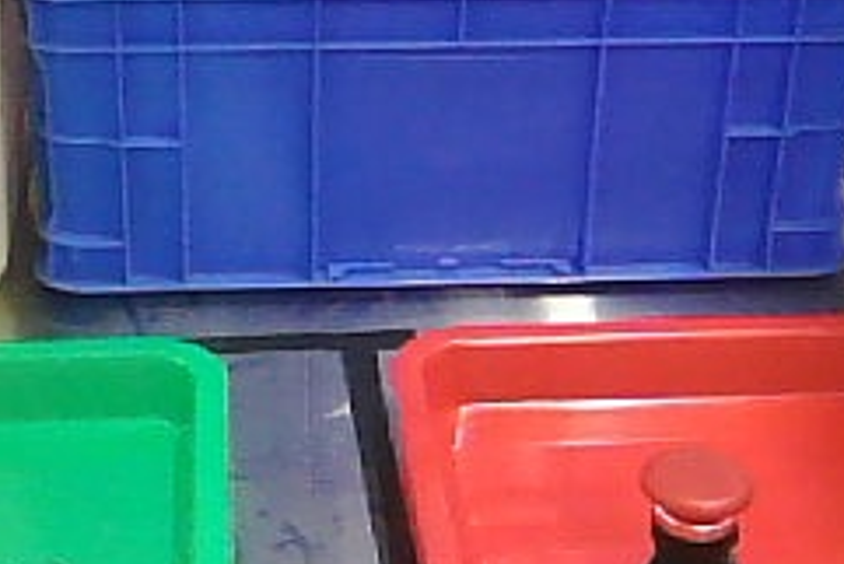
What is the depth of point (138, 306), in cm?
85.9
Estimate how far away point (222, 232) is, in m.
0.855
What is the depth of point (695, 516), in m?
0.594
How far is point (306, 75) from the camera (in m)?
0.824
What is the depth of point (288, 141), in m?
0.839
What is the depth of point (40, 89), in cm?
83.8
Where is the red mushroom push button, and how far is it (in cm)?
(695, 495), 59.6 cm
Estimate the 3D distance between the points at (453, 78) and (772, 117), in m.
0.157
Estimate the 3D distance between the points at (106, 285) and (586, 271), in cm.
24.1
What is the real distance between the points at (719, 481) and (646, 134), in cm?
27.4
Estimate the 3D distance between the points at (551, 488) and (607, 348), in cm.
8.1
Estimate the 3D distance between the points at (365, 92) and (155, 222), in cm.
12.3
